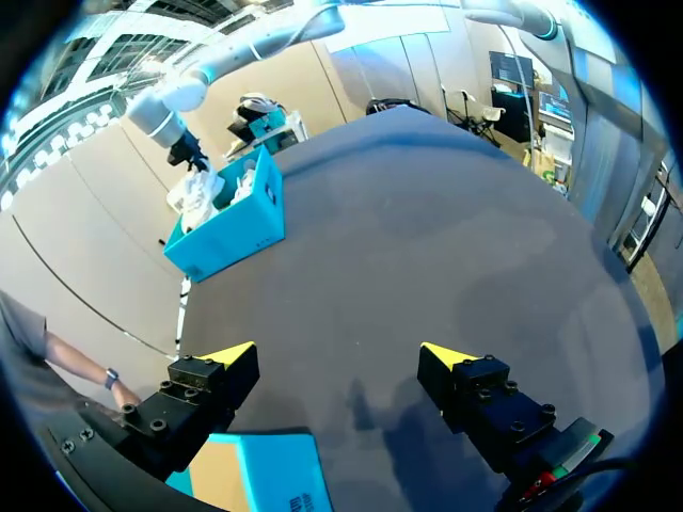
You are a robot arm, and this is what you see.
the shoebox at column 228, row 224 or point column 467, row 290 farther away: the shoebox at column 228, row 224
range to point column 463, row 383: 6 cm
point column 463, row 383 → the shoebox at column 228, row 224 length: 49 cm
